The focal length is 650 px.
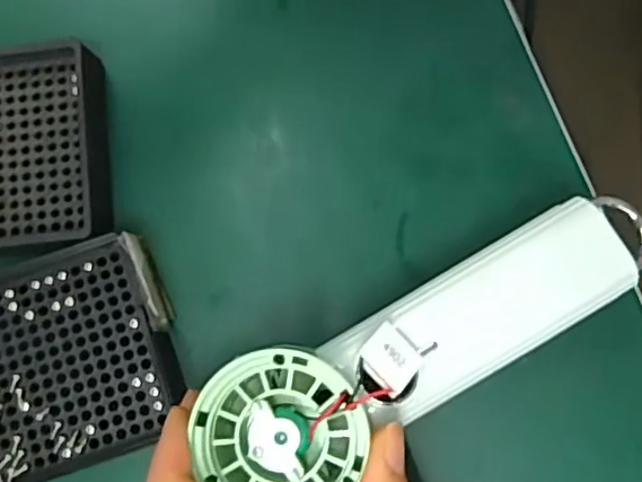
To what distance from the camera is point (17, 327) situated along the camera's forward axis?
0.276 m

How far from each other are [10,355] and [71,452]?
0.160 ft

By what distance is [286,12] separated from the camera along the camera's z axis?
30.8 cm

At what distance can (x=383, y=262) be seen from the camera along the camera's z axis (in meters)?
0.285

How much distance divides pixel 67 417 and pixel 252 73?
0.173 metres

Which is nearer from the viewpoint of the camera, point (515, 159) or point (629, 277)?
point (629, 277)

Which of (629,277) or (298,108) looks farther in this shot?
(298,108)

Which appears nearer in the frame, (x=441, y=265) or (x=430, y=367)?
(x=430, y=367)

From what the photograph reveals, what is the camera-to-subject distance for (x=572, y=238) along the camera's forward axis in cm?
24.3

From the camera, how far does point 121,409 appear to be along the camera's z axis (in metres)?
0.269

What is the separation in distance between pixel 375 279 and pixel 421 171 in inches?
2.11

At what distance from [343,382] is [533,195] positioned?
0.403ft

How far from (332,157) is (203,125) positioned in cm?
6.3

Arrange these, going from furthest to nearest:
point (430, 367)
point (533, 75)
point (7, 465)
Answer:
point (533, 75) > point (7, 465) > point (430, 367)

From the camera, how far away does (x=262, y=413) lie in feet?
0.763

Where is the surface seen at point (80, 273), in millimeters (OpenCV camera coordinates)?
(-104, 14, 278)

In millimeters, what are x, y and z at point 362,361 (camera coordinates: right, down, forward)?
(14, 42, 223)

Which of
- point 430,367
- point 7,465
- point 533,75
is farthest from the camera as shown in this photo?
point 533,75

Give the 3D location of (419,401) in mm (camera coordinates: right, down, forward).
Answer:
(36, 58, 235)

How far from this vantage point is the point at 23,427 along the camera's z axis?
0.269 metres

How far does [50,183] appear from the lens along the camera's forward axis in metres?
0.284

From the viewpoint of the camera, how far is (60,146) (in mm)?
287

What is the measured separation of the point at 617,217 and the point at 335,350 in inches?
5.01
